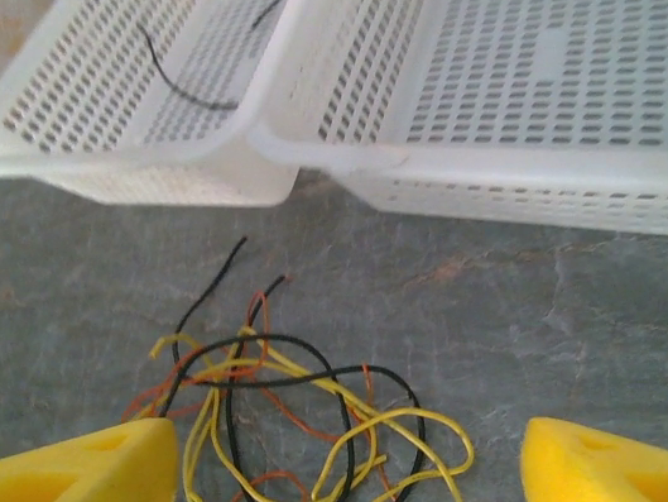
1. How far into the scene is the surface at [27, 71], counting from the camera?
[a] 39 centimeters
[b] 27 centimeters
[a] 39 centimeters
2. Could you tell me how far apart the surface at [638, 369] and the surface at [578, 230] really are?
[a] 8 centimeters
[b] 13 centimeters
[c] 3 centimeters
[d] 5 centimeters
[a] 8 centimeters
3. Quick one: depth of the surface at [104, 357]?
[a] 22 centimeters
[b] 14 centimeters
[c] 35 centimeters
[c] 35 centimeters
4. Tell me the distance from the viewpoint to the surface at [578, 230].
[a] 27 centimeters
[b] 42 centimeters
[a] 27 centimeters
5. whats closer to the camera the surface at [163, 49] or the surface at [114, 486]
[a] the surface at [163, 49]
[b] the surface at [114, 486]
[b] the surface at [114, 486]
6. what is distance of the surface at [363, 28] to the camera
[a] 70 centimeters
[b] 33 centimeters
[b] 33 centimeters
